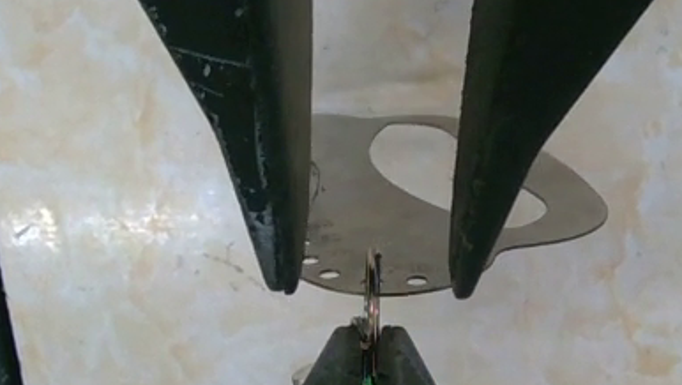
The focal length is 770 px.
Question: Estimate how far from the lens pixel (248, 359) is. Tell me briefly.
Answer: 329 millimeters.

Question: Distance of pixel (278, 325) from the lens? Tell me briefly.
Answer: Roughly 325 millimeters.

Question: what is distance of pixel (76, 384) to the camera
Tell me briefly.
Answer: 332 millimeters from the camera.

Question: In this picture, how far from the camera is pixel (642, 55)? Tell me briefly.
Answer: Roughly 292 millimeters.

